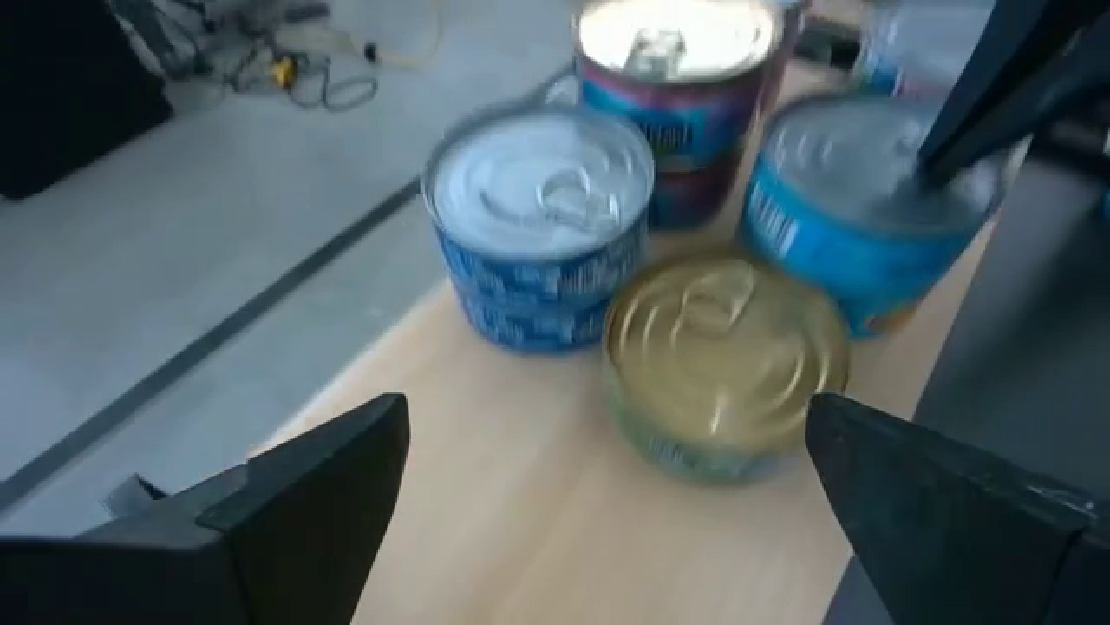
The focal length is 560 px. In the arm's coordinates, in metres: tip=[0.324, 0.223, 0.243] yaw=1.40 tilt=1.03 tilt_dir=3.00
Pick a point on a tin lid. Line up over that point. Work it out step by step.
Tin lid: at (675, 40)
Where the gripper would land: (609, 563)
Offset right in the image ≈ 0.036 m
Offset up in the image ≈ 0.171 m
Image right, in the arm's axes = (cos(yaw), sin(yaw)) = (cos(1.40), sin(1.40)) = (0.170, 0.985)
Image up, in the arm's axes = (-sin(yaw), cos(yaw)) = (-0.985, 0.170)
Move = offset right · image right + offset up · image up = 0.036 · (0.170, 0.985) + 0.171 · (-0.985, 0.170) = (-0.162, 0.065) m
Goal = tip + move = (0.324, 0.223) + (-0.162, 0.065) = (0.162, 0.288) m
Length of the move = √((-0.162)² + 0.065²) = 0.175 m
Lined up before the move (within 0.02 m)? 0.175 ≥ 0.02, so no
